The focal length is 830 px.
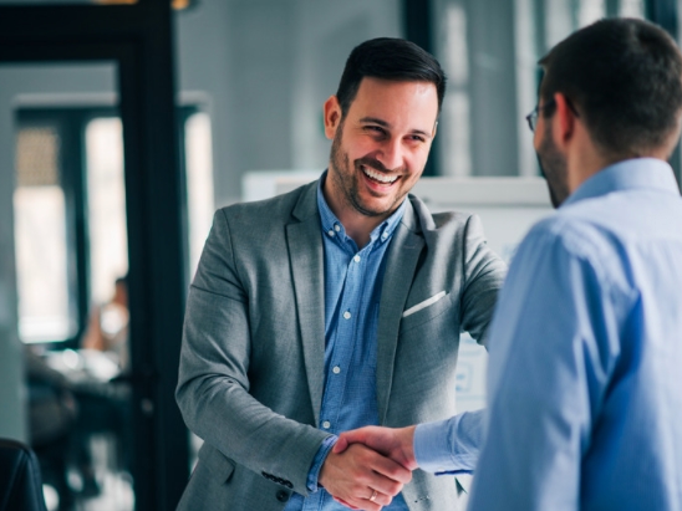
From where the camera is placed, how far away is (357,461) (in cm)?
139

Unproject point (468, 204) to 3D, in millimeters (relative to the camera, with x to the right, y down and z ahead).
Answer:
(415, -166, 2717)

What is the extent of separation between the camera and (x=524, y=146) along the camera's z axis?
3563mm

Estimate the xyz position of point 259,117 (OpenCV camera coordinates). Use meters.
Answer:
(-0.49, -0.83, 5.01)

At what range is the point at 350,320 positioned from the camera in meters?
1.61

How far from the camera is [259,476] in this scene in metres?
1.55

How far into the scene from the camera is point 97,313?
3345mm

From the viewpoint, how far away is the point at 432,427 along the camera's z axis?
145 cm

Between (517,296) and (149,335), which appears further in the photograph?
(149,335)

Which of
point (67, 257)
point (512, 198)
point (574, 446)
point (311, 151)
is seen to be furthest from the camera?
point (311, 151)

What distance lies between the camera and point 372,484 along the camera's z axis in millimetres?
1412

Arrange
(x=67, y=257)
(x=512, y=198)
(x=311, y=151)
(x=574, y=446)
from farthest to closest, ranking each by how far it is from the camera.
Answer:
(x=311, y=151) > (x=67, y=257) > (x=512, y=198) > (x=574, y=446)

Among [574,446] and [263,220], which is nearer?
[574,446]

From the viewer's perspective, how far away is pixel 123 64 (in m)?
3.00

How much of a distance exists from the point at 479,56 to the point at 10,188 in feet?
6.73

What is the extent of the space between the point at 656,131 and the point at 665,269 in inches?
7.2

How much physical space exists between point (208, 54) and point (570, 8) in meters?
2.42

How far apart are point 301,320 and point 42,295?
1.91 m

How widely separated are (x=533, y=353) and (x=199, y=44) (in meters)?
4.52

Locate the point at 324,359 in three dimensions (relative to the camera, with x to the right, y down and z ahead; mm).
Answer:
(-31, 195, 1560)

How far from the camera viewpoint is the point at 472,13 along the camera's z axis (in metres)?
3.74

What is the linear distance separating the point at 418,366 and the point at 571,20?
2.34 metres

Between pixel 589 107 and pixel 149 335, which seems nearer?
pixel 589 107
